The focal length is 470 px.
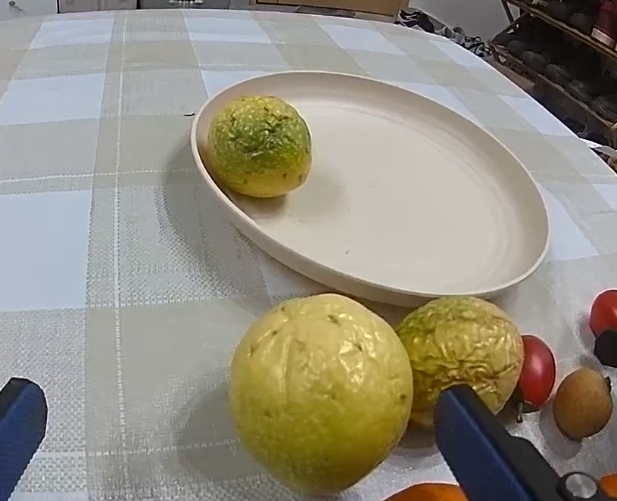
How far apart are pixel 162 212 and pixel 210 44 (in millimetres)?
275

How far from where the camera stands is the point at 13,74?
1.104 feet

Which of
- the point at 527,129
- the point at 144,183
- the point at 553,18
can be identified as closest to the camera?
the point at 144,183

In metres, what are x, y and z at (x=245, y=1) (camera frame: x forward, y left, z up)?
(2.338, 0.313, 1.400)

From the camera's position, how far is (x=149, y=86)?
1.149 feet

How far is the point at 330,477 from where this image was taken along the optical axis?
0.129 m

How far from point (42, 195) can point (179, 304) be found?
0.370 feet

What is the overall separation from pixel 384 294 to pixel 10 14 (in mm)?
2061

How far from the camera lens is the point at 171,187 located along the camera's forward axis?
26.1cm

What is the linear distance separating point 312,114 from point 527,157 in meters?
0.207

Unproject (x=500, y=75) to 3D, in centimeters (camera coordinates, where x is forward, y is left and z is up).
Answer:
(56.3, -26.8, 23.3)

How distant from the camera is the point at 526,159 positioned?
0.389m

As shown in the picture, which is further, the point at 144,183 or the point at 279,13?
the point at 279,13

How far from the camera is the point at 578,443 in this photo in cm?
18.9

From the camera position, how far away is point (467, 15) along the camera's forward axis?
2.305 m

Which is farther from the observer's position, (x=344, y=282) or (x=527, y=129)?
(x=527, y=129)

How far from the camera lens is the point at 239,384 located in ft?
0.450

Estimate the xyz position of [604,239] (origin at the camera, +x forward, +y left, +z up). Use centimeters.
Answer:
(32.3, -24.3, 0.8)

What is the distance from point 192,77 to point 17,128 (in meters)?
0.159

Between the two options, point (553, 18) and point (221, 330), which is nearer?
point (221, 330)

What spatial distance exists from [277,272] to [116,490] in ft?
0.422

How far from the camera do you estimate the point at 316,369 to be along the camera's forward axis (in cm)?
12.9

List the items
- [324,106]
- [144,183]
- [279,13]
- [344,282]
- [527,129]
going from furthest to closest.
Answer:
[279,13] > [527,129] > [324,106] > [144,183] > [344,282]
